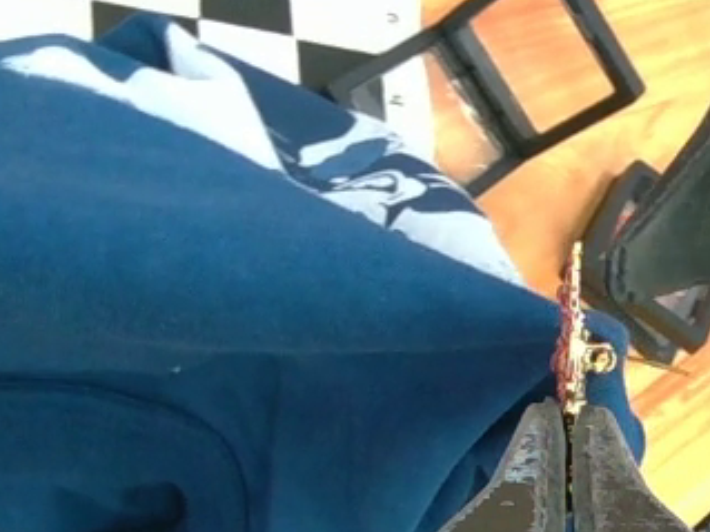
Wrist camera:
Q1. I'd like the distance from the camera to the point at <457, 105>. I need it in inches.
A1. 16.6 inches

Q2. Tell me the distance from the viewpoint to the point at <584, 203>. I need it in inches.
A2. 17.4 inches

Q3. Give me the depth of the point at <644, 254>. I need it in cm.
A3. 19.8 centimetres

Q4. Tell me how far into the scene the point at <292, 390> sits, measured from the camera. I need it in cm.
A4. 28.5 centimetres

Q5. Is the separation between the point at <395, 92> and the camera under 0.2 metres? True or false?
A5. False

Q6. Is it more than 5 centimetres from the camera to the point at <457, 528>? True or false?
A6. True

